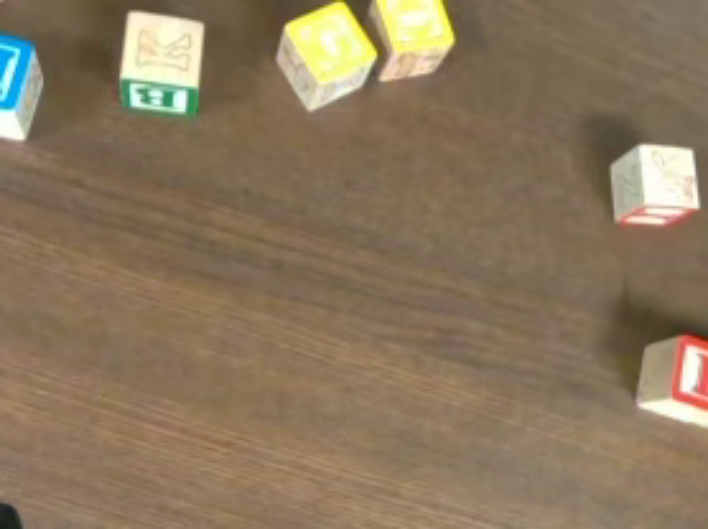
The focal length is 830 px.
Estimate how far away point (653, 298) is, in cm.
40.3
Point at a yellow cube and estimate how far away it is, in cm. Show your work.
Position in the image: (408, 8)
Opposite edges: (383, 36), (449, 25)
Apparent size = √((449 - 383)² + (36 - 25)²) = 67 px
Physical size ≈ 3.1 cm
Depth = focal length × physical size / apparent size = 830 × 3.1 / 67 = 38.4 cm
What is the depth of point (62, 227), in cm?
33.2
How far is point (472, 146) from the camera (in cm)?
39.6
